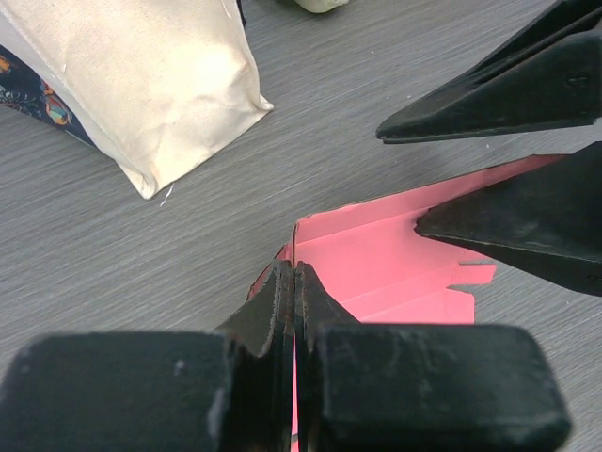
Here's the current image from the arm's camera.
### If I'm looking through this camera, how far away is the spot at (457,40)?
39.0 cm

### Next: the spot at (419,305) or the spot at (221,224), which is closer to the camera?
The spot at (419,305)

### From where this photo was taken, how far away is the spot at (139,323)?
30.8 cm

